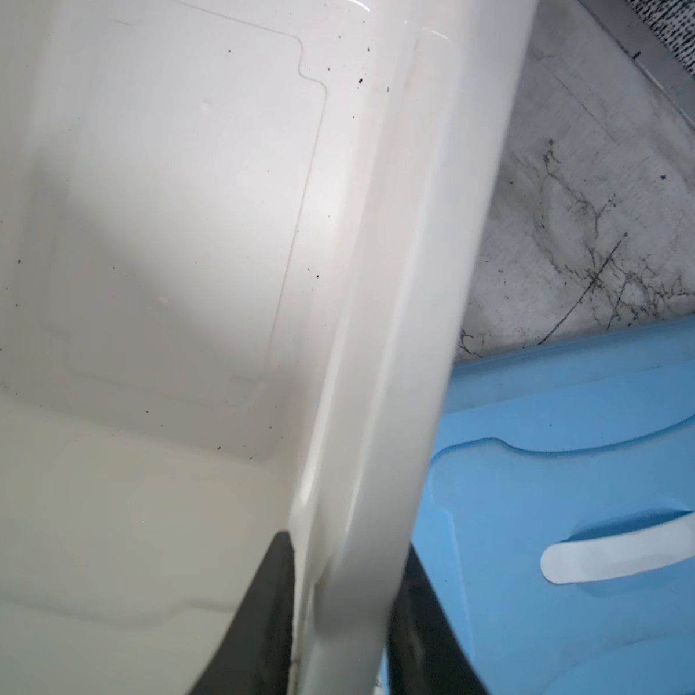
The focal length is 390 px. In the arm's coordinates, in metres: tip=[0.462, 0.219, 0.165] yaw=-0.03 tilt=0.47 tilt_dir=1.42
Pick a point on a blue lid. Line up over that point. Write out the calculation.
Blue lid: at (613, 432)
Spot straight below the gripper: (328, 555)
Error right in the picture ≈ 0.181 m
Error up in the picture ≈ -0.007 m, ignoring height (the point only appears above the landing spot because of the viewpoint)
Picture right, in the arm's axes = (cos(yaw), sin(yaw)) = (cos(-0.03), sin(-0.03)) = (1.000, -0.030)
Picture up, in the arm's axes = (-sin(yaw), cos(yaw)) = (0.030, 1.000)
Move = error right · picture right + error up · picture up = 0.181 · (1.000, -0.030) + (-0.007) · (0.030, 1.000) = (0.181, -0.012) m
Target = tip + move = (0.462, 0.219) + (0.181, -0.012) = (0.643, 0.207) m
Length of the move = √(0.181² + (-0.012)²) = 0.181 m
Lined up to begin with (within 0.02 m)? 0.181 ≥ 0.02, so no
